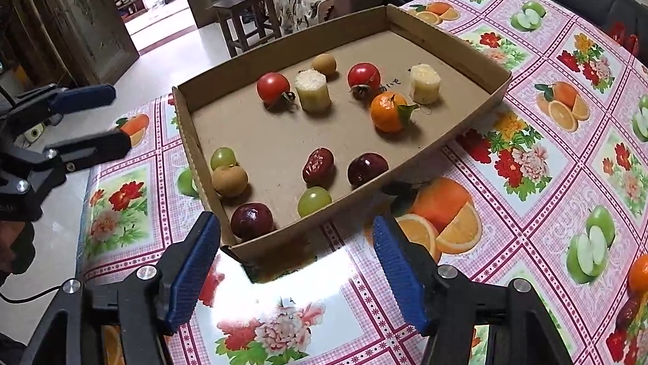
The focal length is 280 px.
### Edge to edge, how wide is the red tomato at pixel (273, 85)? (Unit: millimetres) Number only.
32

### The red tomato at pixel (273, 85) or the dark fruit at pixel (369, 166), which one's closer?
dark fruit

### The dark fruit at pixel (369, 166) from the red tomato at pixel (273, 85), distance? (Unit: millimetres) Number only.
128

